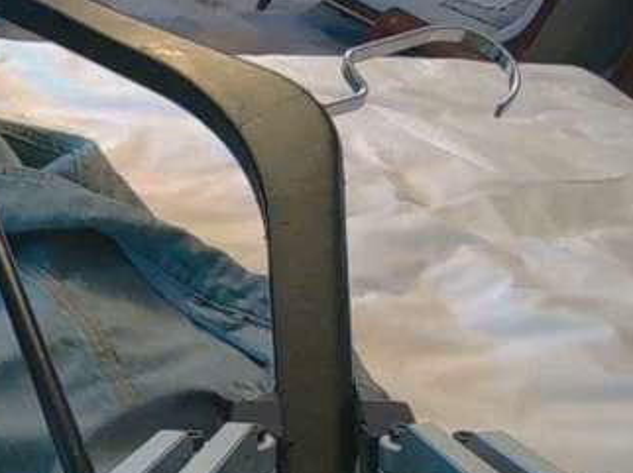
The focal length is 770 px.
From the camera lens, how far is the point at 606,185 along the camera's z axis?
98.2 cm

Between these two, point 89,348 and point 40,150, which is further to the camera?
point 40,150

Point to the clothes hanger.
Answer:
(291, 175)

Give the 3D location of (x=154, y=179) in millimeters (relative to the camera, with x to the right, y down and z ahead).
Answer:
(-148, -52, 696)

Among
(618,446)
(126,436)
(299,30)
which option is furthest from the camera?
(299,30)

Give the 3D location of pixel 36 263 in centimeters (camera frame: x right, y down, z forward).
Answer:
(-18.4, 1.8, 49.7)

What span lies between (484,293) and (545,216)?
22.1 cm

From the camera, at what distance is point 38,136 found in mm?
589

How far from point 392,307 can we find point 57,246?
26.6cm

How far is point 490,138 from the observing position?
3.294 feet

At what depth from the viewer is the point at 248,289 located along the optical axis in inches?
21.74

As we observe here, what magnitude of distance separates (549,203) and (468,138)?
15.0 centimetres

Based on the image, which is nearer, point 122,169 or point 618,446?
point 618,446

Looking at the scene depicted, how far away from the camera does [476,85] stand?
4.099 ft

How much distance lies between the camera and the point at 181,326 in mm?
512

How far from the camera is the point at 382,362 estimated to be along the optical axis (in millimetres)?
564

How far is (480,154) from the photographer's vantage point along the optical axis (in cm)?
92.0

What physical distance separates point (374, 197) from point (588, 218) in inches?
11.14
